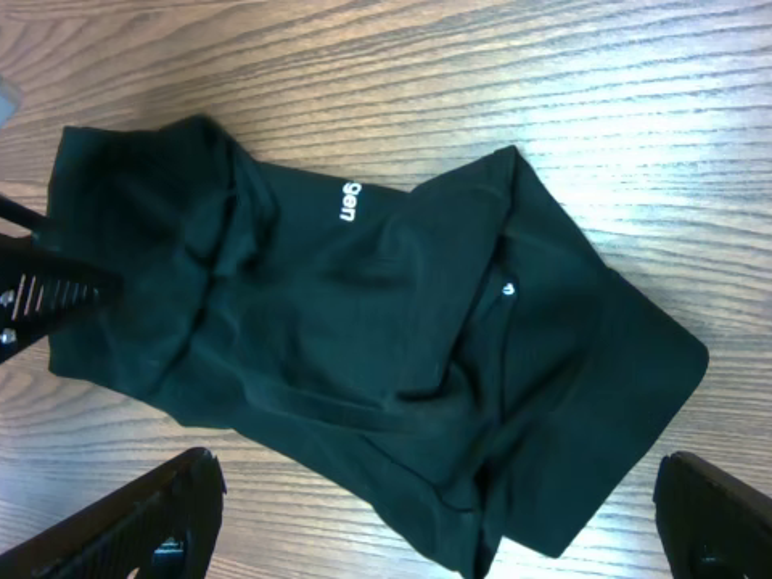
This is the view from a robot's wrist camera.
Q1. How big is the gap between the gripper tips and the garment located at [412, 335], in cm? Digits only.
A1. 20.3

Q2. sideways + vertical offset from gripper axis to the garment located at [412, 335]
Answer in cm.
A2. left by 1.5, down by 7.7

